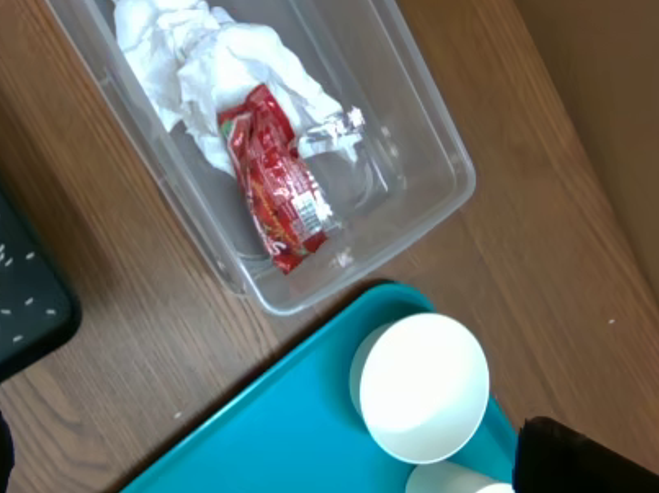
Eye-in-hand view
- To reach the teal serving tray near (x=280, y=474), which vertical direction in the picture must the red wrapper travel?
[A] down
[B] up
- [A] down
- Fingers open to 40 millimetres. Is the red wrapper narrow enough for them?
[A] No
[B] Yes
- [A] No
